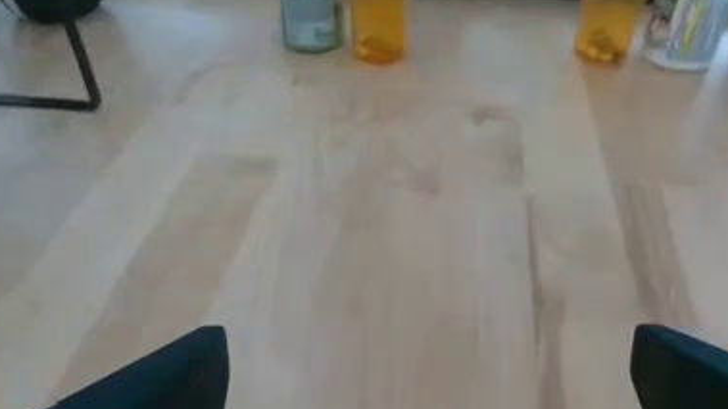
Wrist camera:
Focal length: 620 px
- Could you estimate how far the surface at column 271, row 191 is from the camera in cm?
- 33.8 centimeters.
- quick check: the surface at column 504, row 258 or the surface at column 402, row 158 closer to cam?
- The surface at column 504, row 258.
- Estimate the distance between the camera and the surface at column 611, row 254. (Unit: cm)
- 29.5 centimeters.
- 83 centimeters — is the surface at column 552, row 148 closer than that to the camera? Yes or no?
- Yes.
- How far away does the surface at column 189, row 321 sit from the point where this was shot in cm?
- 26.5 centimeters.
